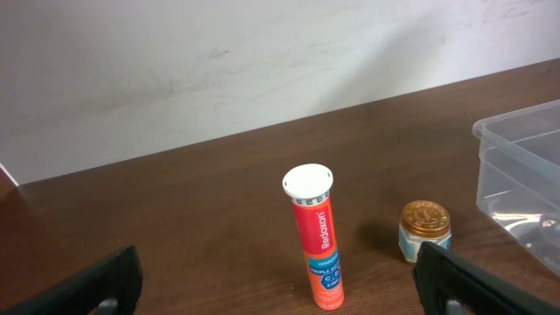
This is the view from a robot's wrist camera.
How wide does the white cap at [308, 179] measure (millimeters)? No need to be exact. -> 32 mm
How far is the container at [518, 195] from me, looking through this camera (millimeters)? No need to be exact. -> 254 mm
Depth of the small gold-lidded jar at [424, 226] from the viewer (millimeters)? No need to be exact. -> 240 mm
